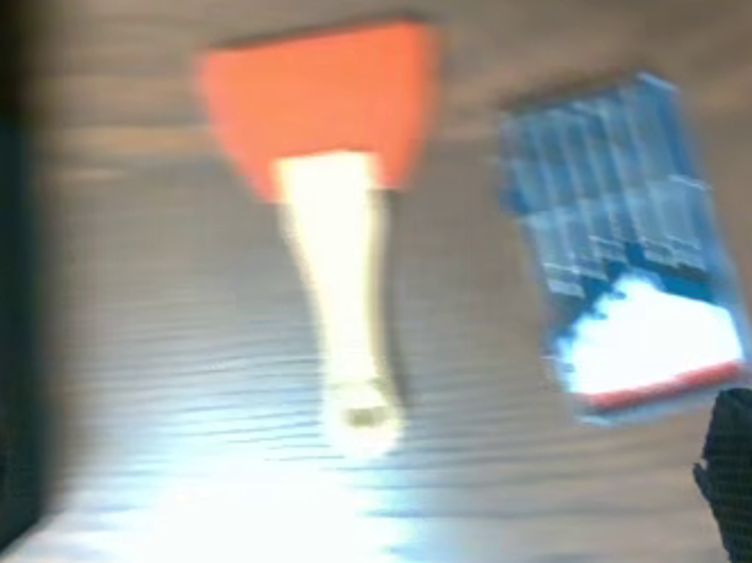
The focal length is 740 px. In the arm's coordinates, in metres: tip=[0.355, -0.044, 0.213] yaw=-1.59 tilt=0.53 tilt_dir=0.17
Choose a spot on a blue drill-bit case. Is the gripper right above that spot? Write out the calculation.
Blue drill-bit case: pixel (650, 341)
Where the gripper would land: (410, 308)
Offset right in the image ≈ 0.099 m
Offset up in the image ≈ -0.012 m
Image right, in the arm's axes = (cos(yaw), sin(yaw)) = (cos(-1.59), sin(-1.59)) = (-0.019, -1.000)
Image up, in the arm's axes = (-sin(yaw), cos(yaw)) = (1.000, -0.019)
Move = offset right * image right + offset up * image up = 0.099 * (-0.019, -1.000) + (-0.012) * (1.000, -0.019) = (-0.014, -0.099) m
Goal = tip + move = (0.355, -0.044) + (-0.014, -0.099) = (0.341, -0.143) m
Distance to move = sqrt((-0.014)^2 + (-0.099)^2) = 0.100 m
Lined up (within 0.02 m)? 0.100 >= 0.02, so no
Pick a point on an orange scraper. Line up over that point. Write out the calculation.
Orange scraper: pixel (321, 94)
Where the gripper would land: (410, 308)
Offset right in the image ≈ -0.037 m
Offset up in the image ≈ 0.092 m
Image right, in the arm's axes = (cos(yaw), sin(yaw)) = (cos(-1.59), sin(-1.59)) = (-0.019, -1.000)
Image up, in the arm's axes = (-sin(yaw), cos(yaw)) = (1.000, -0.019)
Move = offset right * image right + offset up * image up = -0.037 * (-0.019, -1.000) + 0.092 * (1.000, -0.019) = (0.093, 0.035) m
Goal = tip + move = (0.355, -0.044) + (0.093, 0.035) = (0.448, -0.009) m
Distance to move = sqrt(0.093^2 + 0.035^2) = 0.099 m
Already lined up (within 0.02 m)? 0.099 >= 0.02, so no
